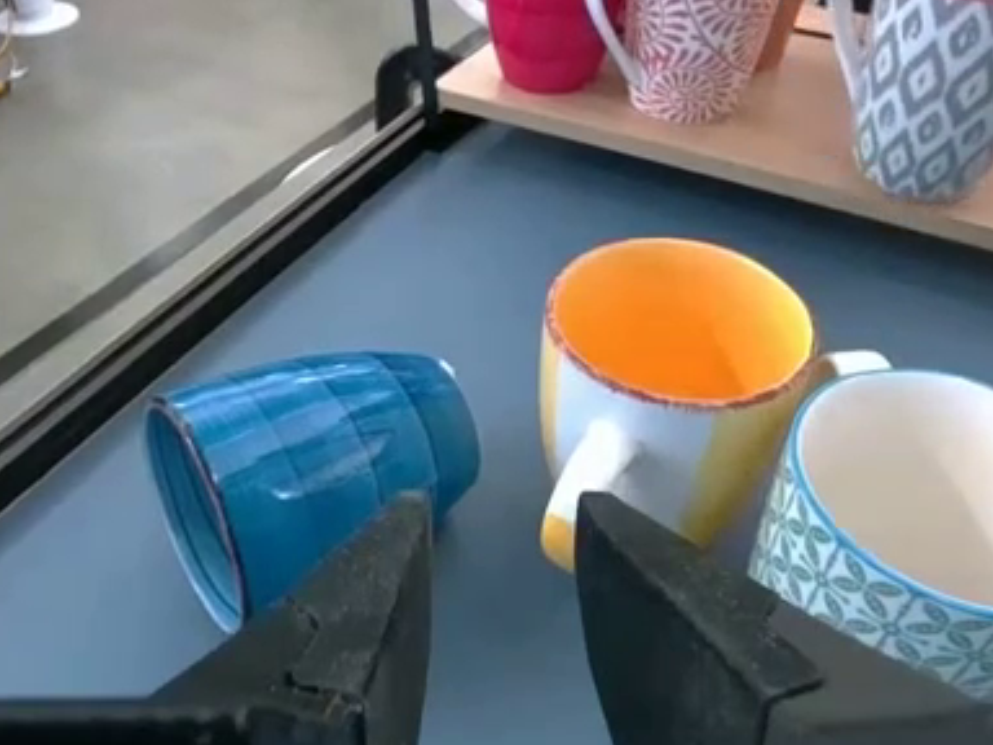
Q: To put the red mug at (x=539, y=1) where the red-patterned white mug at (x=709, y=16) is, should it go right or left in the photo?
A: right
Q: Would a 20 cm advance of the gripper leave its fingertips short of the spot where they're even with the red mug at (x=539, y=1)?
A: yes
